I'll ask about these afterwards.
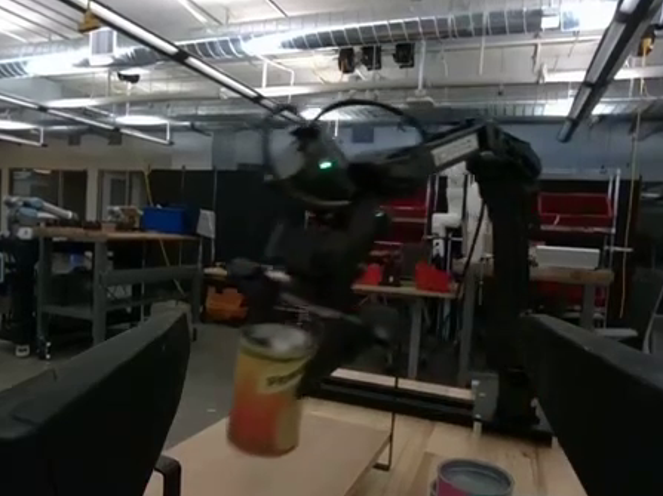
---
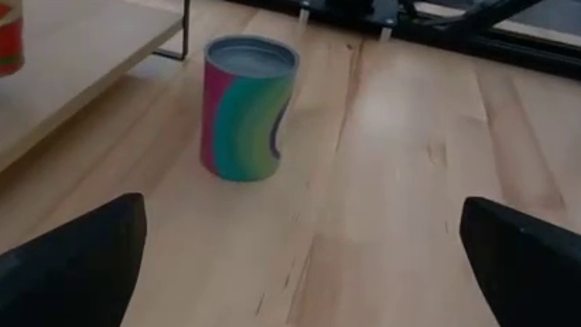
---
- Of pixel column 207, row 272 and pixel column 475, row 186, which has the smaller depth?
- pixel column 207, row 272
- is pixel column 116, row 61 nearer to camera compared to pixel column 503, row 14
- yes
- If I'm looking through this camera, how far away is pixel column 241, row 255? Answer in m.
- 0.27 meters
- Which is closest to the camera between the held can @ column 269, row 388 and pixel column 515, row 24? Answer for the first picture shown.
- the held can @ column 269, row 388
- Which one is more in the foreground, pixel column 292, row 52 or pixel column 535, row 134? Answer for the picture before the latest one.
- pixel column 292, row 52
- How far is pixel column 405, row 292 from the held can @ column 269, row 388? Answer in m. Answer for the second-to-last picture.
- 2.57 meters
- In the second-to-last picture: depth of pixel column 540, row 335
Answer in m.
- 0.10 meters
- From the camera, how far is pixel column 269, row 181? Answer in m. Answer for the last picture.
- 0.33 meters
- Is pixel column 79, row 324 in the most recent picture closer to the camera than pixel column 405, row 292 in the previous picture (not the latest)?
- yes
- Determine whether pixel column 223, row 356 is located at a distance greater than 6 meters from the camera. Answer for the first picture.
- no
